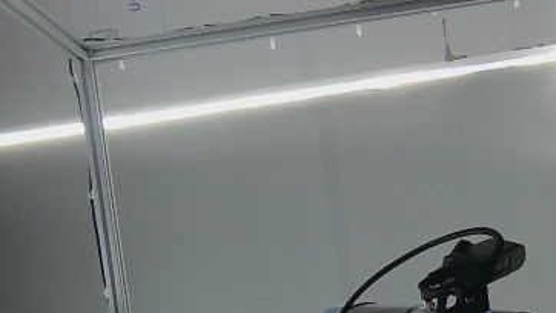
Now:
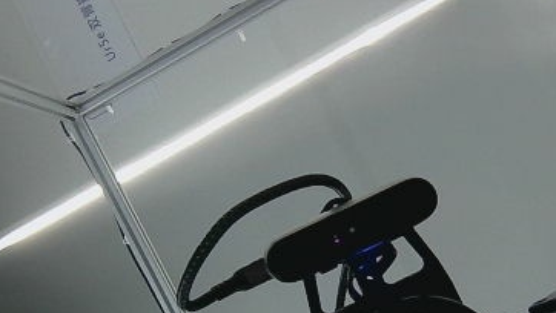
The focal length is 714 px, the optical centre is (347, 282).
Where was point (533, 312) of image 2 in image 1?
moved
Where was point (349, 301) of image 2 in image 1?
moved
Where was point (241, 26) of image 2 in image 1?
[275, 35]
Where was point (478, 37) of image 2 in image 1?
[484, 120]
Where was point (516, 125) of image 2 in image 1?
[492, 212]
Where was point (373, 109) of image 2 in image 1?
[367, 150]
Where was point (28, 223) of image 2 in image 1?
out of view
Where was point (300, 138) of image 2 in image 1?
[288, 151]
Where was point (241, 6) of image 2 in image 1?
[282, 17]
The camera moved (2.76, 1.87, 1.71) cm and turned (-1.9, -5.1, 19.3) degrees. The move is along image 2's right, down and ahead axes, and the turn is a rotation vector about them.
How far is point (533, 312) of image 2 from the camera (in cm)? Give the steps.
Same point in image 1: it moved, so can't triangulate
Depth by eye ~ 29.1 cm
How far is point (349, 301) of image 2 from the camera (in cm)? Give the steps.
Same point in image 1: it moved, so can't triangulate
Depth by eye ~ 34.7 cm
